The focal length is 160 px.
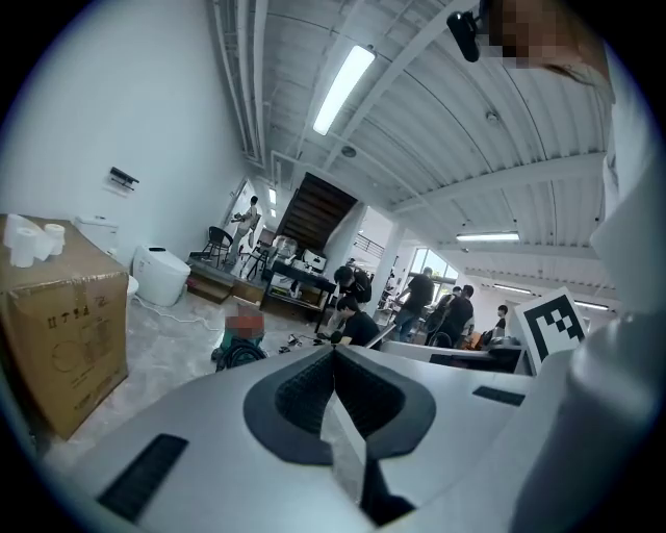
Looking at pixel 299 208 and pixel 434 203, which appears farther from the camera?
pixel 299 208

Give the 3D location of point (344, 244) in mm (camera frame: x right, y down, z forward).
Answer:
(294, -536, 3398)

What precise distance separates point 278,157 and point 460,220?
3.70 metres

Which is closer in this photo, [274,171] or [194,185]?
[194,185]

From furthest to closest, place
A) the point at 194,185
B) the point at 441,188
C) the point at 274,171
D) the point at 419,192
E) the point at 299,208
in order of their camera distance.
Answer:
1. the point at 299,208
2. the point at 274,171
3. the point at 419,192
4. the point at 441,188
5. the point at 194,185

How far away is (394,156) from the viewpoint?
6.236 ft

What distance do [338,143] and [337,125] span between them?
0.814 feet

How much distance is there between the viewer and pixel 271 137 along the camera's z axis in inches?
88.47

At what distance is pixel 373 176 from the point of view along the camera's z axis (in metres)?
2.56

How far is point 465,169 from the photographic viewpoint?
1475mm

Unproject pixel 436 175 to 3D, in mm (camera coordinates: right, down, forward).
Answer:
(1545, -1375, 1861)

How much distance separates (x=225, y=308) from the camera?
1.86 meters

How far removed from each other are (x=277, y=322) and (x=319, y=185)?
2.87m

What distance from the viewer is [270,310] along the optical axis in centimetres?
255.2

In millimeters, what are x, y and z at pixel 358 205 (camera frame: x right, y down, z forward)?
(632, -1479, 3508)

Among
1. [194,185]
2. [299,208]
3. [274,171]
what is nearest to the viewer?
[194,185]

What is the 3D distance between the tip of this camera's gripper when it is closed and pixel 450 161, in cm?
253.1

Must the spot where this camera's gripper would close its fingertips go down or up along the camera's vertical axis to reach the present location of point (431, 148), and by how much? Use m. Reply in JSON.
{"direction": "up", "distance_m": 1.559}

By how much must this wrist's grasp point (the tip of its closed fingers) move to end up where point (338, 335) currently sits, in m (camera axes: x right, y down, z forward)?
(0.070, 0.673, 1.513)

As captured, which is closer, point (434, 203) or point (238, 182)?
point (434, 203)

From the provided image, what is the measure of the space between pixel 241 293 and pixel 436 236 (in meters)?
4.55

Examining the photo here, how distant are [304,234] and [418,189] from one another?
10.299ft

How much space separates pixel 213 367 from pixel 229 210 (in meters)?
3.47

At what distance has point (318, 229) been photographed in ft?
14.04

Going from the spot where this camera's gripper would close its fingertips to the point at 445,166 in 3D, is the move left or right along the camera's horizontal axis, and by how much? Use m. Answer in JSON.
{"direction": "right", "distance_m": 1.531}

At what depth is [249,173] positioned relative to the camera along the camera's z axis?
3.29m

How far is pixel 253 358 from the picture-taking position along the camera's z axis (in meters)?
1.09
